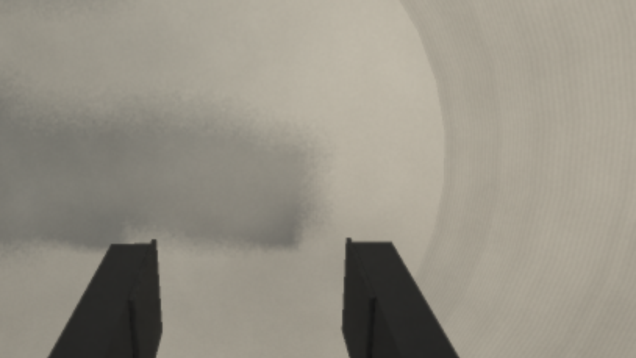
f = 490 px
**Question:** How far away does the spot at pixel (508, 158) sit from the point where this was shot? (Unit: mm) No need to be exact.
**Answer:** Approx. 116mm.

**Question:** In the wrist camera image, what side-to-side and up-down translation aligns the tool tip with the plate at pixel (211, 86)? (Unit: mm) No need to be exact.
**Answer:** Left 9mm, up 35mm.

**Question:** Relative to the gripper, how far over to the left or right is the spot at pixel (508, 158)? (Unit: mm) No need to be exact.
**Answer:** Right 61mm.

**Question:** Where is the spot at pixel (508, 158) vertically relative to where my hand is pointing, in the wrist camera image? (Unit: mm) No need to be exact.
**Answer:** Up 18mm.

